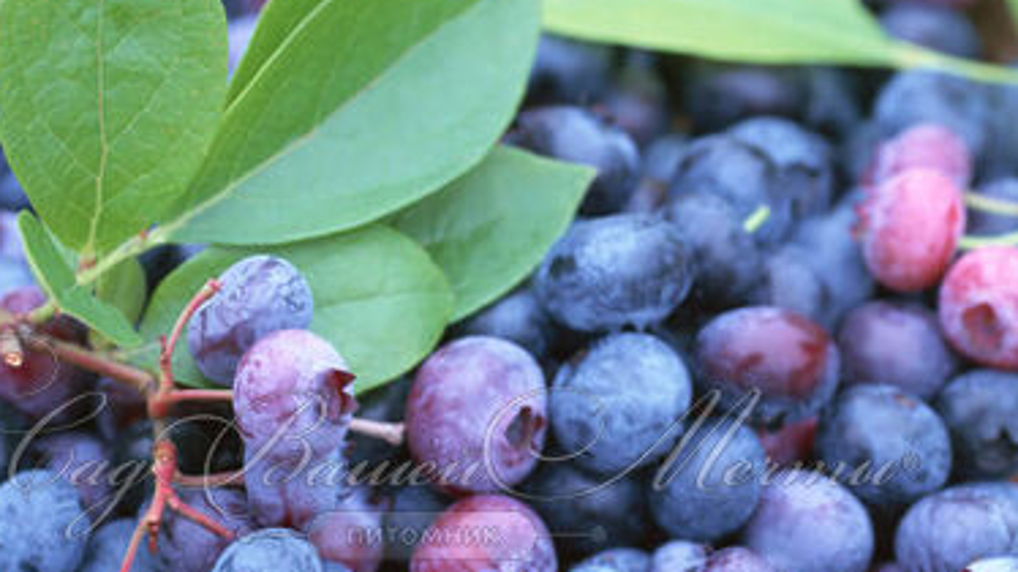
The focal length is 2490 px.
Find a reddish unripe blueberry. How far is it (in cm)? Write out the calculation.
Position in the image: (477, 415)
Edges: (461, 491), (491, 336)
Size in the image = √((491 − 461)² + (491 − 336)²) = 158 px
True size ≈ 1.4 cm
Distance from the camera = focal length × true size / size in the image = 2490 × 1.4 / 158 = 22.1 cm
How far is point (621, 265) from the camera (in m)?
0.219
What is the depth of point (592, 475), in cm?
22.2
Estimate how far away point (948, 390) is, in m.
0.233
